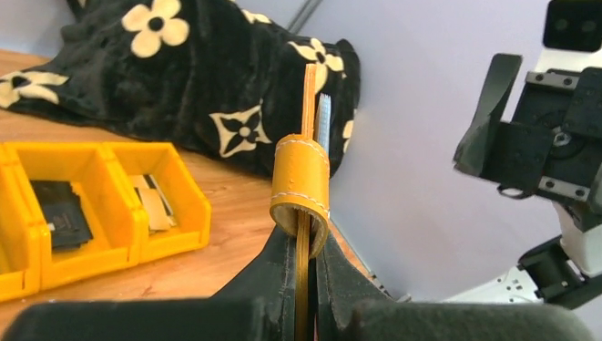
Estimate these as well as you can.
Question: Give me the direct distance from the point at (140, 51) to the point at (366, 213). Answer in cm.
Answer: 63.1

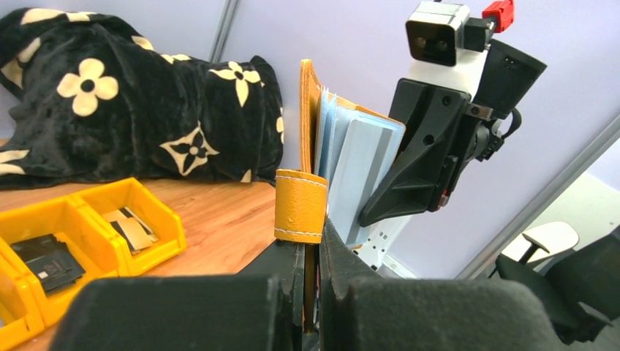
Question: Give me the direct distance from the point at (505, 33) to the point at (158, 55). Answer in cm.
Answer: 79.1

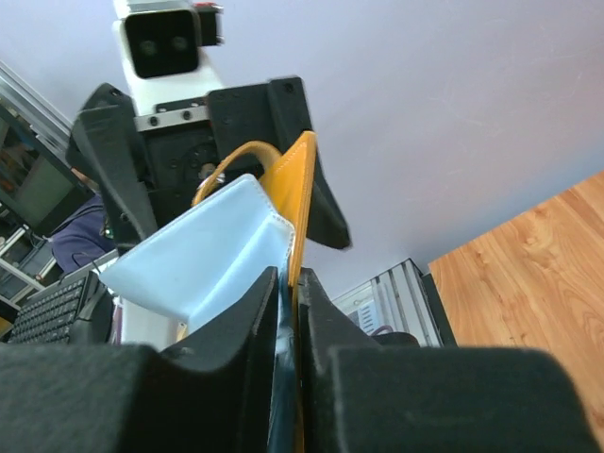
Question: Give me the direct distance from the point at (381, 149) to the point at (272, 101). Answer in cm.
Answer: 44.3

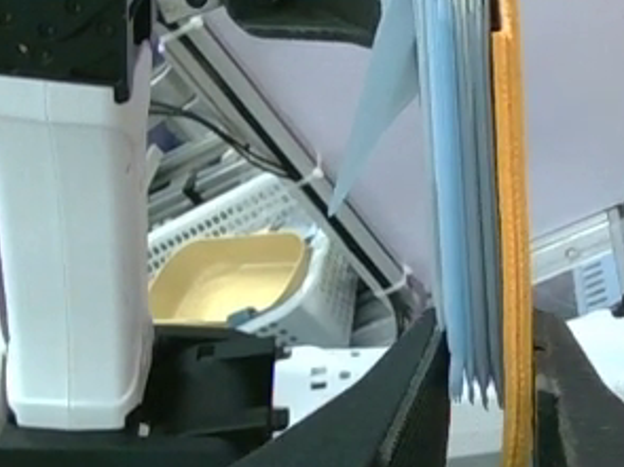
Question: Give me the direct distance from the point at (601, 315) to the point at (32, 356). Answer in cm.
Answer: 28.2

